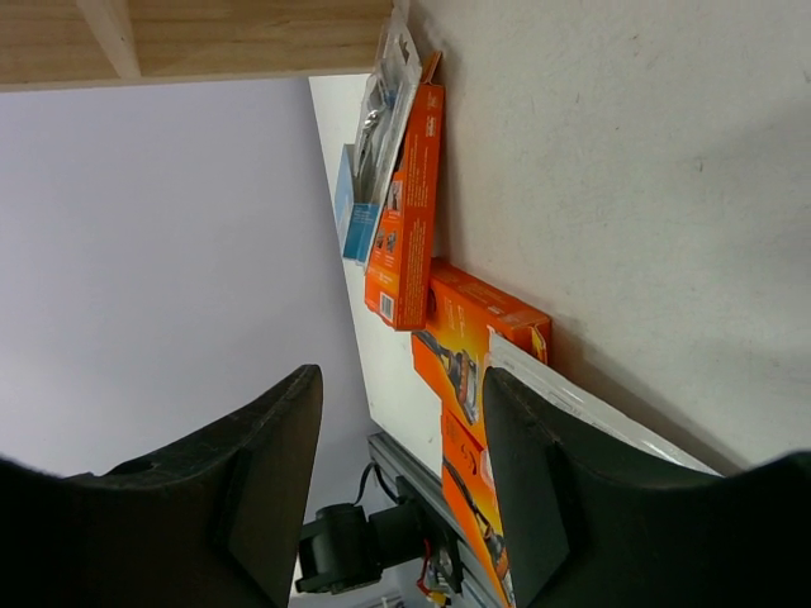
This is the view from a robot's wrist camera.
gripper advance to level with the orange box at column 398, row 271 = 16.8 cm.
